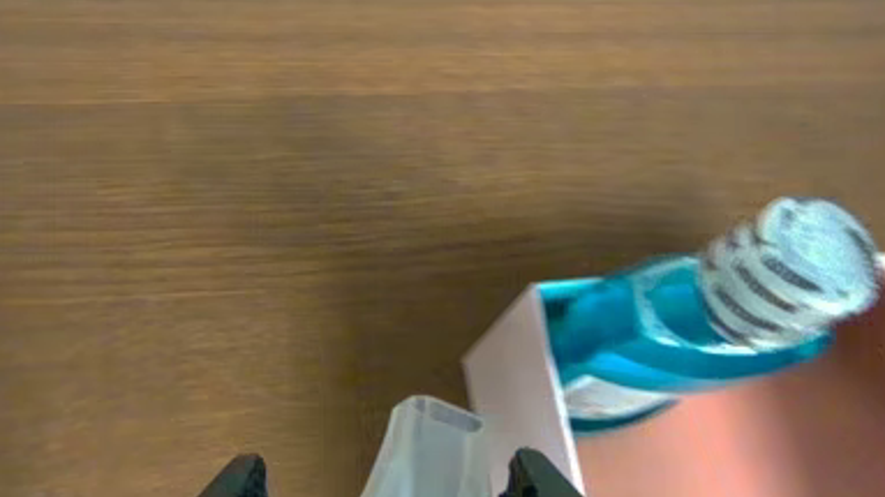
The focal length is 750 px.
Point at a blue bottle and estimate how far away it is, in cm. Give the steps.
Pixel: (687, 324)
Edges: (558, 367), (874, 249)
Size in pixels = √((874 − 558)² + (367 − 249)²) = 337 px
Actual size ≈ 9.7 cm
Distance = focal length × actual size ÷ size in pixels = 750 × 9.7 ÷ 337 = 21.6 cm
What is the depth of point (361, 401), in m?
0.324
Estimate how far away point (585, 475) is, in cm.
32.5
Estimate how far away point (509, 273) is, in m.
0.363
